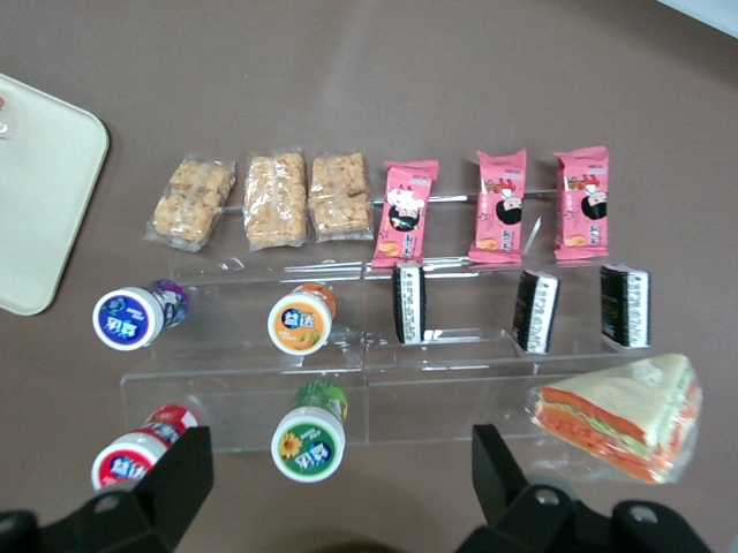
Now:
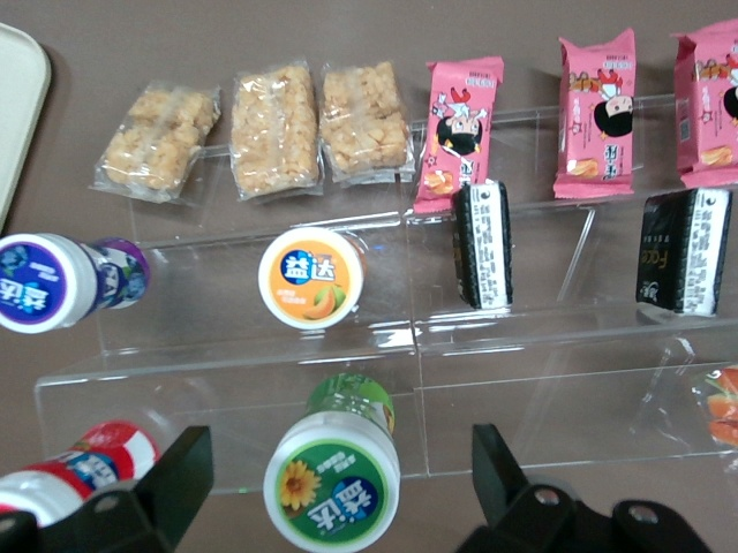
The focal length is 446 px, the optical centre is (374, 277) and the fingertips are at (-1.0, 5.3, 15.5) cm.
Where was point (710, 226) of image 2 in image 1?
[545, 300]
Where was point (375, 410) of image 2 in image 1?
[334, 405]
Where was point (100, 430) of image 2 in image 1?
[166, 410]
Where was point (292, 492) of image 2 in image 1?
[286, 448]
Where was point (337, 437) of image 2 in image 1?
[311, 421]
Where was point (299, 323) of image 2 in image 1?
[291, 351]
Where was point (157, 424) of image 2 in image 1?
[199, 406]
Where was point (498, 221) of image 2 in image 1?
[417, 291]
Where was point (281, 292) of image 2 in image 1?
[281, 332]
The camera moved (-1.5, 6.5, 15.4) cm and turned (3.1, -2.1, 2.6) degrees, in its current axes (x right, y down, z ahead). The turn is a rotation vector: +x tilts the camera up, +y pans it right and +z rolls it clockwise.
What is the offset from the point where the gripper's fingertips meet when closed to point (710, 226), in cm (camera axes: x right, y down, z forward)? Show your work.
Match in image 1: (545, 300)
Lens distortion: small
With the camera's turn undone = (545, 300) rotated by (-3.1, 2.1, -2.6) degrees = (566, 316)
Parallax in x = 566 - 710 = -144 px
Pixels from centre = 566 - 374 = 192 px
Depth = (focal length * move right - pixels from centre * move ahead) / parallax = (446 * (-1.5) - 192 * 15.4) / (-144) = (-669 - 2956.8) / (-144) = -3625.8 / (-144) = 25.2 cm
Right of the camera: about 19.3 cm
Down from the camera: about -2.9 cm
Offset = (right, down, depth) - fingertips = (19.3, -2.9, 25.2) - (-1.0, 5.3, 15.5) = (20.3, -8.2, 9.7) cm
Between the fingers? no
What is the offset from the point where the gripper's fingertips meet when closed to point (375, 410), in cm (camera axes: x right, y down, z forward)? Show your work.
Match in image 1: (334, 405)
Lens distortion: small
With the camera's turn undone = (334, 405) rotated by (-3.1, 2.1, -2.6) degrees = (356, 433)
Parallax in y = 433 - 410 = 23 px
Pixels from centre = 433 - 277 = 156 px
Depth = (focal length * move down - pixels from centre * move ahead) / parallax = (446 * 6.5 - 156 * 15.4) / 23 = (2899 - 2402.4) / 23 = 496.6 / 23 = 21.6 cm
Right of the camera = (x - centre x) * depth / focal length = (375 - 374) * 21.6 / 446 = 0.0 cm
Down from the camera = (y - centre y) * depth / focal length = (410 - 277) * 21.6 / 446 = 6.4 cm
Offset = (right, down, depth) - fingertips = (0.0, 6.4, 21.6) - (-1.0, 5.3, 15.5) = (1.0, 1.1, 6.1) cm
Between the fingers? no
